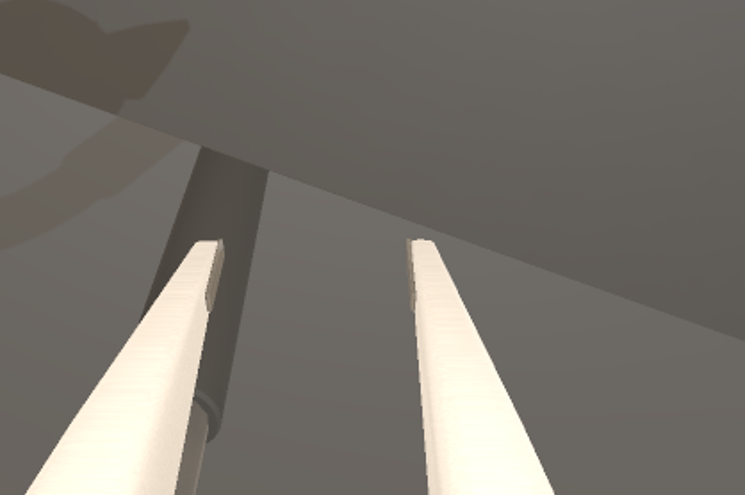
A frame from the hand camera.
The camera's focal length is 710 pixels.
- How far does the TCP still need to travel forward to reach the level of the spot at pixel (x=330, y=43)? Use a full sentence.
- Looking down the gripper's axis, the fingertips are behind the spot at pixel (x=330, y=43) by 264 mm.
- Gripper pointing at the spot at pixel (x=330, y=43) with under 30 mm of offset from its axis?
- no
